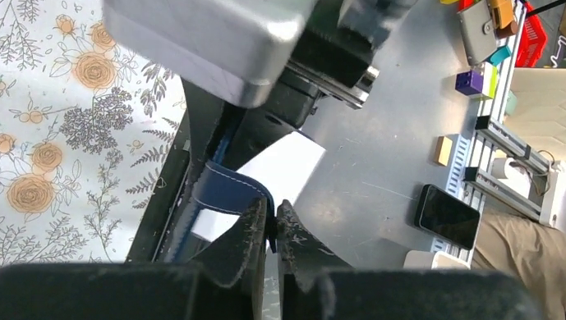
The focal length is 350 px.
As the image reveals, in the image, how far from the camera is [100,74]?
39.0cm

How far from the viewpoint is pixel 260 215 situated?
0.404 ft

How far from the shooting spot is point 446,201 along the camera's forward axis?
0.657 metres

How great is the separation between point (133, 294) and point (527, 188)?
949 mm

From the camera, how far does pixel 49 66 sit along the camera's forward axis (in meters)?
0.366

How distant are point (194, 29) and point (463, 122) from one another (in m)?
0.735

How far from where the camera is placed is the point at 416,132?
63.6 cm

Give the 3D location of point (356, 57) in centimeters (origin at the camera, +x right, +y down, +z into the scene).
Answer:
(2.7, -3.8, 13.2)

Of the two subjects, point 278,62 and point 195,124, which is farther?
point 195,124

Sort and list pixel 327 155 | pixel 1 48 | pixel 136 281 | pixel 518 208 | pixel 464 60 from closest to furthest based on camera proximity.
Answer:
1. pixel 136 281
2. pixel 1 48
3. pixel 327 155
4. pixel 464 60
5. pixel 518 208

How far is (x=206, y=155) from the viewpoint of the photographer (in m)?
0.179

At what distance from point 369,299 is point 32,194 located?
0.421m

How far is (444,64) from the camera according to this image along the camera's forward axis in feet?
2.222

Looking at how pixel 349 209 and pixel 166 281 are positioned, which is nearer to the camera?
pixel 166 281

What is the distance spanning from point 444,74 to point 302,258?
692 mm

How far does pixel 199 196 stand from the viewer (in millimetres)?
165

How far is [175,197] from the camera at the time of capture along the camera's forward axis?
17.04 inches

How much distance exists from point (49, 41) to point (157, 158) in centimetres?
16.7

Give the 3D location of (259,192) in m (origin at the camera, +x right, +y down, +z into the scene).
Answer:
(-0.010, 0.014, 0.158)

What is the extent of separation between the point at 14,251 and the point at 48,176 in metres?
0.082

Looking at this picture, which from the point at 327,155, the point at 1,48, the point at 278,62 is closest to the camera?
the point at 278,62

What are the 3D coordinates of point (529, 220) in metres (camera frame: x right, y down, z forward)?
(0.558, 0.137, 0.804)

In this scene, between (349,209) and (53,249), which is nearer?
(53,249)
